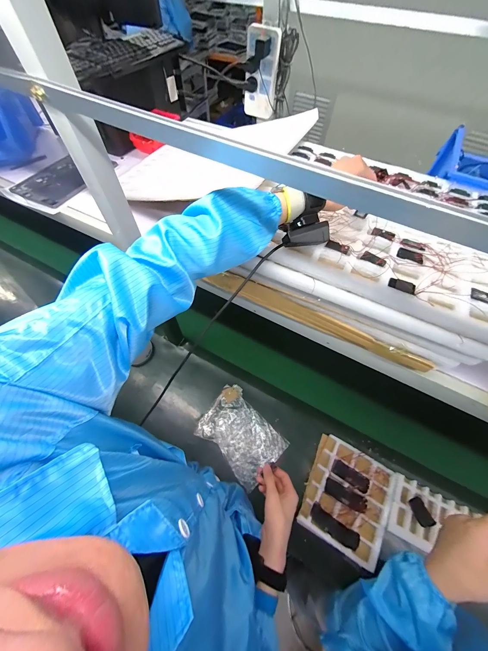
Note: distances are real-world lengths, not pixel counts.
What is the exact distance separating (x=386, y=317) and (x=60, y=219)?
2.728ft

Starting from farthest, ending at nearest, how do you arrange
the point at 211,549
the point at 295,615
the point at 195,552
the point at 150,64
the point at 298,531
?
the point at 295,615 → the point at 150,64 → the point at 298,531 → the point at 211,549 → the point at 195,552

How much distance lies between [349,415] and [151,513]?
2.407 ft

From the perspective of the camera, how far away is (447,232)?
188mm

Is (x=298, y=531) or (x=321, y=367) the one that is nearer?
(x=298, y=531)

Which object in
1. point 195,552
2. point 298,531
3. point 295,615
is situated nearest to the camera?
point 195,552

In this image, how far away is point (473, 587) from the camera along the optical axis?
0.292m

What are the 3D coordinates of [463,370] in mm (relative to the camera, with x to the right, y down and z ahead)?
(393, 81, 432)

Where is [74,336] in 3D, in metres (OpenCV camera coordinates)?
(-0.170, 0.011, 0.242)

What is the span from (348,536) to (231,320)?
0.751 meters

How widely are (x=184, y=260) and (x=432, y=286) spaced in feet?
1.148

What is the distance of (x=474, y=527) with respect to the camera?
319 mm

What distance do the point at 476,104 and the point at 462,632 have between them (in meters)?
2.896

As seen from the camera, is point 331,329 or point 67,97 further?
point 331,329

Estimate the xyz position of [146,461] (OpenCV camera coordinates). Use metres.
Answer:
(-0.124, 0.173, 0.307)

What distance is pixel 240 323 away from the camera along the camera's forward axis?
98.7 cm

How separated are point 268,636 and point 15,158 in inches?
50.02

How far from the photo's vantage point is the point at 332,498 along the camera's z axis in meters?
0.685

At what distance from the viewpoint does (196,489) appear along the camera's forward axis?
0.386 m

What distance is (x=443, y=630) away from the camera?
296 millimetres

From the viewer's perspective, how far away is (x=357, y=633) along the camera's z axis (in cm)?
35.5

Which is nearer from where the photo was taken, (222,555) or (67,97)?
(67,97)

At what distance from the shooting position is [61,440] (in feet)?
0.729
